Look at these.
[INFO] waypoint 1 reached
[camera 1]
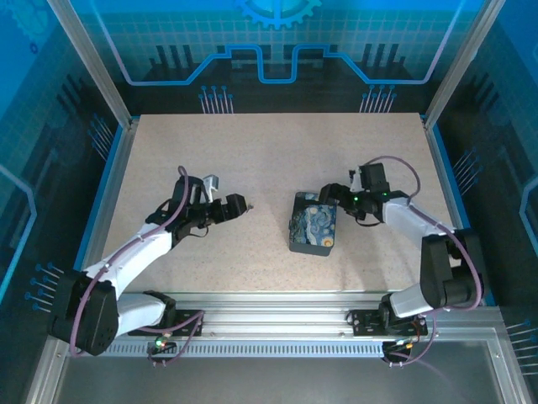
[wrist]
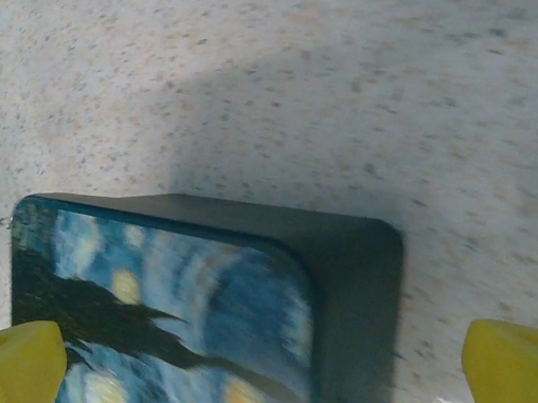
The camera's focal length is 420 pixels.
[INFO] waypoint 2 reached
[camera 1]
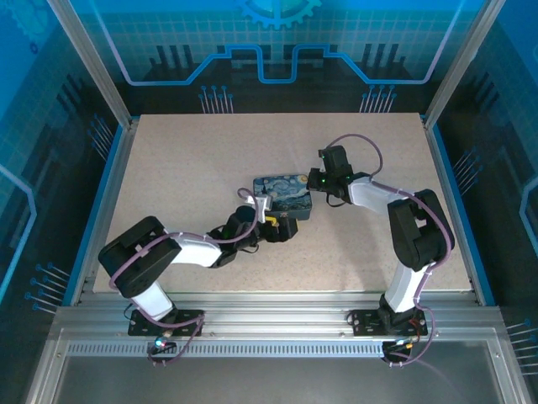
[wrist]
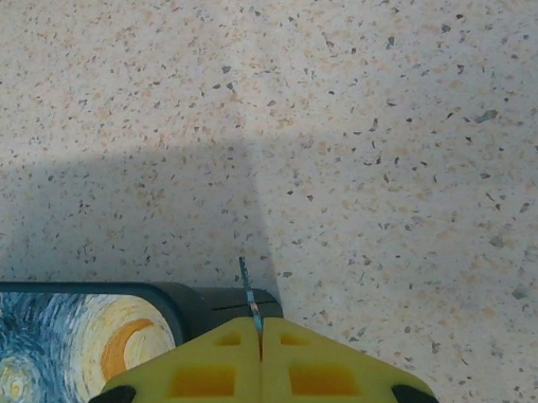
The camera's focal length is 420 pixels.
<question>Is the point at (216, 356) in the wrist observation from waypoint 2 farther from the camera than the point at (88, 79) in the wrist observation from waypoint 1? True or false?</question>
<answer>False.</answer>
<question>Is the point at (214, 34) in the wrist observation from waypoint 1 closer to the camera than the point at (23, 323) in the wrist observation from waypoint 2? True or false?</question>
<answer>False.</answer>
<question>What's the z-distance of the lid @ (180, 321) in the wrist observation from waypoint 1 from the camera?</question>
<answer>4.2 inches.</answer>
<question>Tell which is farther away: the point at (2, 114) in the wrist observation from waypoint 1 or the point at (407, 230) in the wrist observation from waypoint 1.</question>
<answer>The point at (2, 114) in the wrist observation from waypoint 1.</answer>
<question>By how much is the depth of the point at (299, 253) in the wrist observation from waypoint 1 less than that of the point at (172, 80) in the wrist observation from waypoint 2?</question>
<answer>4.1 inches.</answer>
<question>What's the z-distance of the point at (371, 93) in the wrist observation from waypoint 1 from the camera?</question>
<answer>6.0 inches.</answer>
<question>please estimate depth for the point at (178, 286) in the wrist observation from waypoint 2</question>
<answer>3.8 inches.</answer>
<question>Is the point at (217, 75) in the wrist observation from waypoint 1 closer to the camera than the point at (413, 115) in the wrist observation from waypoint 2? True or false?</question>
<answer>False.</answer>
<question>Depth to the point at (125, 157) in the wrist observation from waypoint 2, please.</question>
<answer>7.8 inches.</answer>
